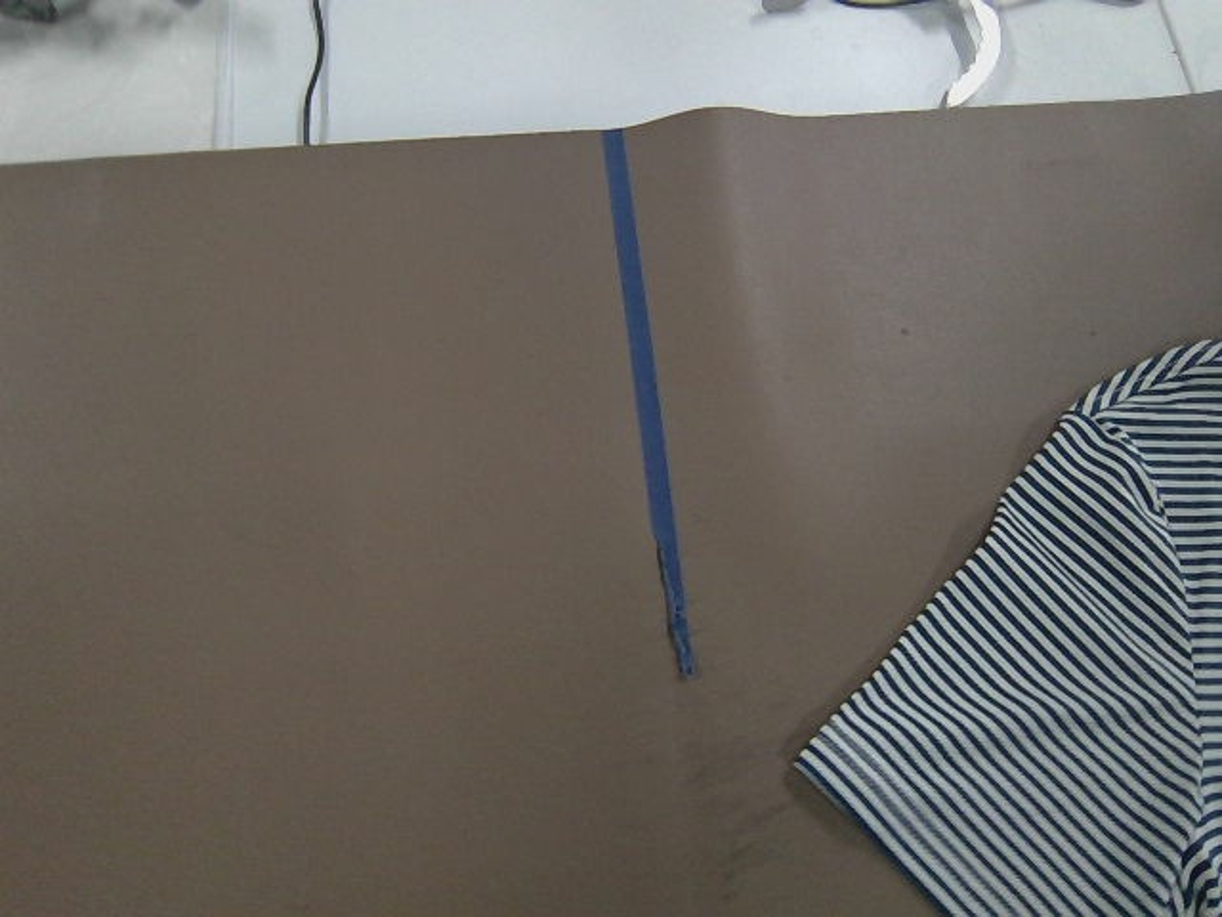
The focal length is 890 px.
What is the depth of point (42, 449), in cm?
35.9
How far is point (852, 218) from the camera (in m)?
0.418
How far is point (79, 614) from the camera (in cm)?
34.2
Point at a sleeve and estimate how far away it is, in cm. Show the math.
Location: (1016, 753)
Endpoints: (936, 595), (1198, 802)
Span in pixels = sqrt((1198 - 936)^2 + (802 - 595)^2) = 334 px
Real span ≈ 12.8 cm
Distance from the camera = focal length * real span / span in pixels = 890 * 12.8 / 334 = 34.1 cm
